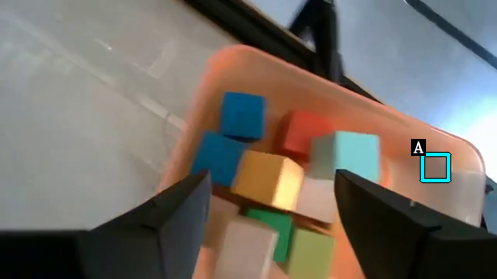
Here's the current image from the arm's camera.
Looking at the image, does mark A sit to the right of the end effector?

yes

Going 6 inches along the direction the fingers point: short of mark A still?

no

